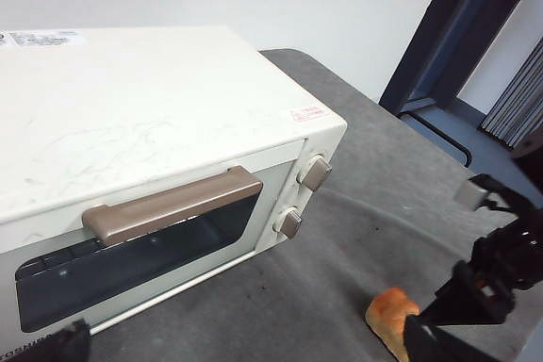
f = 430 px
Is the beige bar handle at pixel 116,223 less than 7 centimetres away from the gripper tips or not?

No.

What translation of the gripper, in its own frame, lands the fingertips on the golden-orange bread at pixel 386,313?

Right 15.9 centimetres, then down 19.7 centimetres, then forward 32.5 centimetres.

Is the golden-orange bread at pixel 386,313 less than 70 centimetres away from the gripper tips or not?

Yes.

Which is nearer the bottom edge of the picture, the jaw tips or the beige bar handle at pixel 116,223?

The jaw tips.

